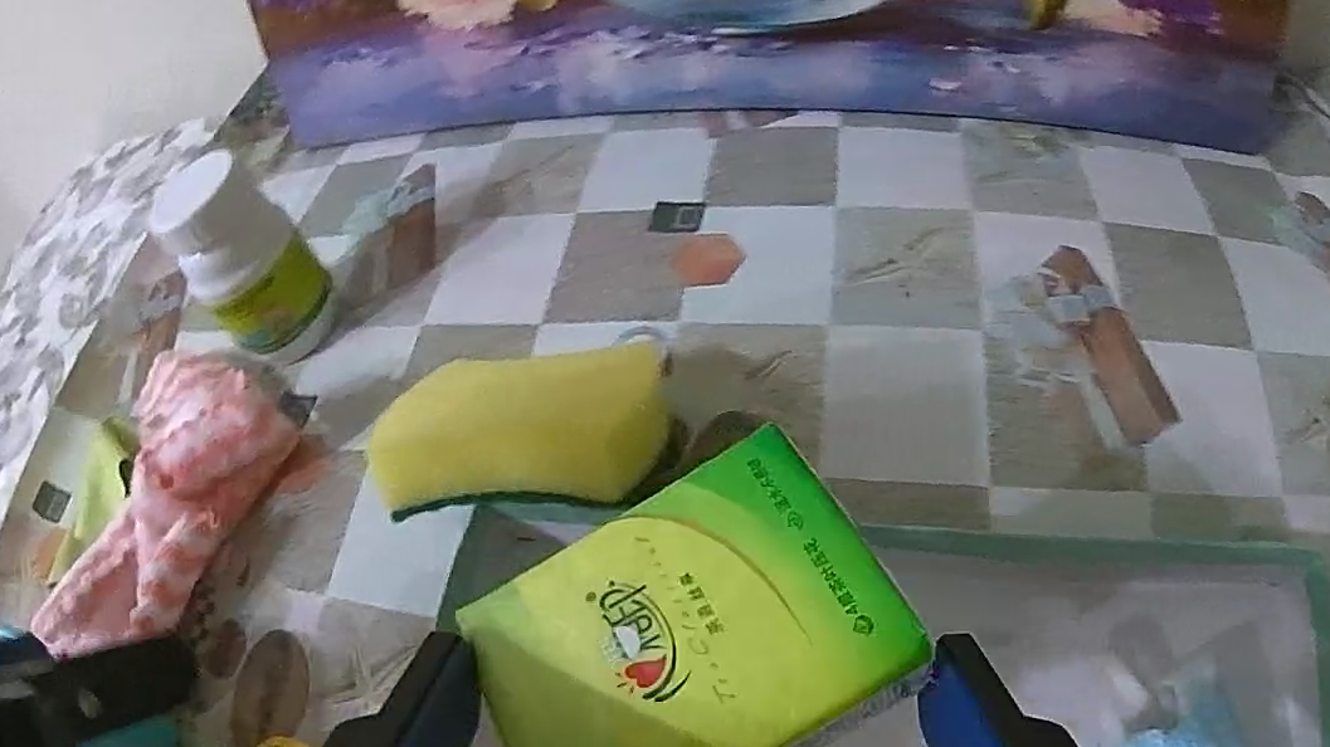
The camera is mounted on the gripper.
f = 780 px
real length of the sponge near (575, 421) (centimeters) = 10.0
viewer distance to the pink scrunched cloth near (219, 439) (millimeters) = 279
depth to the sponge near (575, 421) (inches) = 9.2
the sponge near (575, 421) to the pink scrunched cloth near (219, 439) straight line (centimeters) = 16.7
